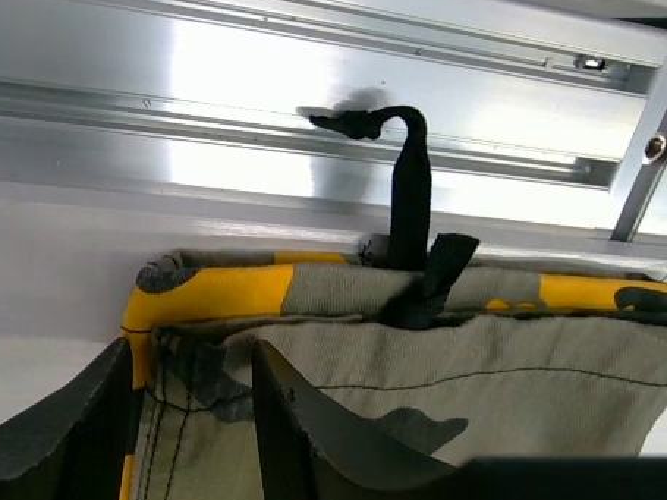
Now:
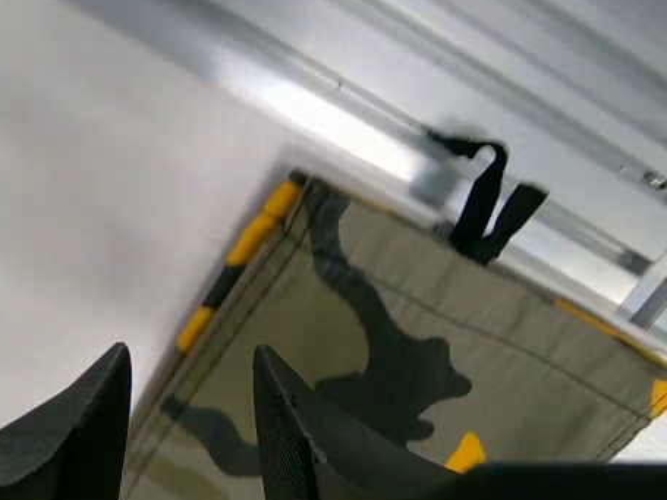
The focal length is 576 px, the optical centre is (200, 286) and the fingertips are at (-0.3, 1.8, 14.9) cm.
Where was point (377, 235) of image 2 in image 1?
[279, 339]
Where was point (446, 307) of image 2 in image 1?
[396, 380]
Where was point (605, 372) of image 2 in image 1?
[629, 358]
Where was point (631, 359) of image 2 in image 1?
[658, 336]
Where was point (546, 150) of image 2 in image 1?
[453, 84]
